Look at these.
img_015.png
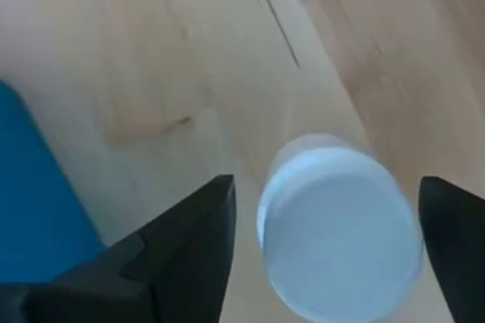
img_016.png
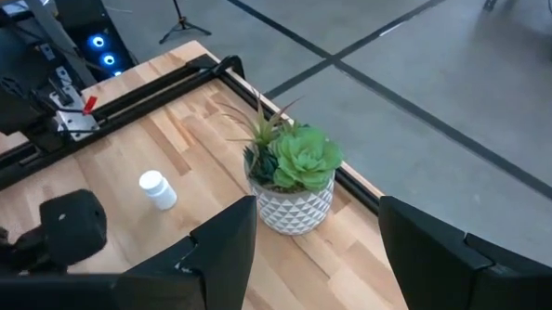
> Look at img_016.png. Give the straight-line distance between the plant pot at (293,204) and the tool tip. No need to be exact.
30 centimetres.
